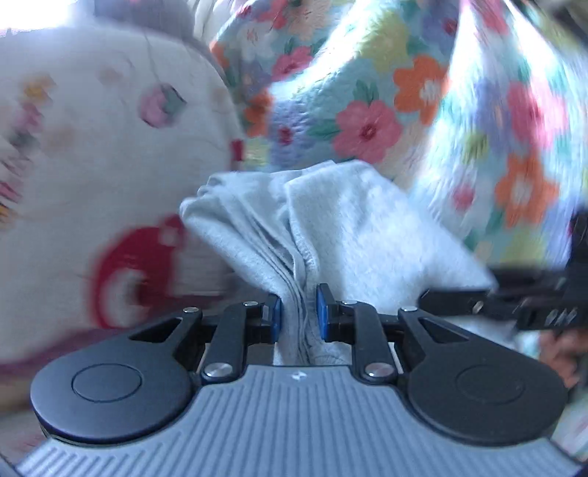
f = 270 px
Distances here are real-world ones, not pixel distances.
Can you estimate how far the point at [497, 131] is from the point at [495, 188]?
roughly 4.4 inches
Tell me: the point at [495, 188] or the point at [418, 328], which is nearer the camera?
the point at [418, 328]
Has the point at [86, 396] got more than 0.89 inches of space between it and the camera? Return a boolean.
true
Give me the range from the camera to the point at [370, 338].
roughly 3.1 inches
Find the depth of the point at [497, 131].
roughly 15.2 inches
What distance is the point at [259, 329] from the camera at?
roughly 4.0 inches
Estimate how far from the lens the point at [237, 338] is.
roughly 3.1 inches
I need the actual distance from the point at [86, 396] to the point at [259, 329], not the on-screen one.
roughly 2.7 inches
